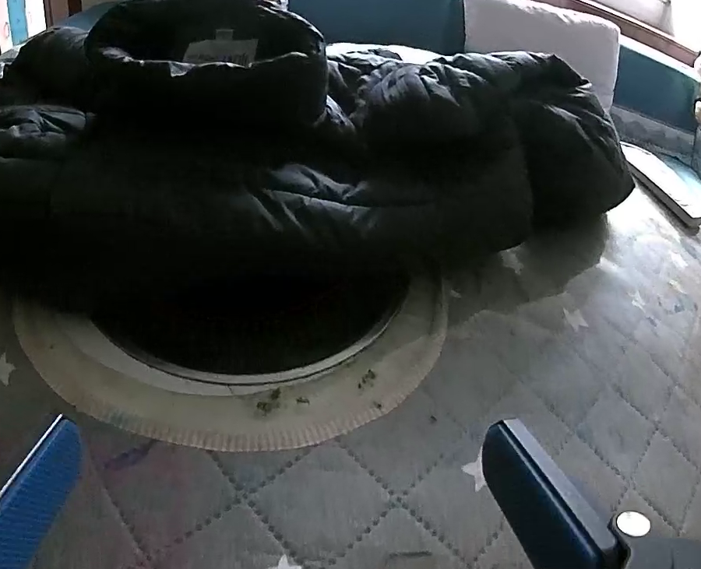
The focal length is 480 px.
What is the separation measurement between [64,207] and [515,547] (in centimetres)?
27.1

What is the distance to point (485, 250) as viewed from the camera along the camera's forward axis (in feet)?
0.978

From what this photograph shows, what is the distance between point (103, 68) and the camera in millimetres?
219

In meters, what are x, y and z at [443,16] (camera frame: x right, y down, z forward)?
(0.371, -0.965, 1.527)

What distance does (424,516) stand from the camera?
0.187 m

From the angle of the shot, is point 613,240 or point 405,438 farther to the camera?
point 613,240

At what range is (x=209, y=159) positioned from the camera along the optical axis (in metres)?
0.238

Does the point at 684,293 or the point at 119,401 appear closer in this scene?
the point at 119,401

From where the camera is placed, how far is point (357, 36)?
1.590 m

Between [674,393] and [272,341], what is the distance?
0.259m

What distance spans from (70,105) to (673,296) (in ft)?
1.562

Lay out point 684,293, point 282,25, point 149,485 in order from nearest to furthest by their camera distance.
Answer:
1. point 149,485
2. point 282,25
3. point 684,293

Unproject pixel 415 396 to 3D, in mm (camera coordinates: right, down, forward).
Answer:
(33, 56, 233)

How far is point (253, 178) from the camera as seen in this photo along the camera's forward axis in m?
0.240

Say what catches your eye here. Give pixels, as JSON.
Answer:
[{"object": "pale ring", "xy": [237, 409]}]

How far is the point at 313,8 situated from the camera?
1531 millimetres

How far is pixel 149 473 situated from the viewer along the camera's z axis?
181 mm

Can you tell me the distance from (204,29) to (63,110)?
0.344ft
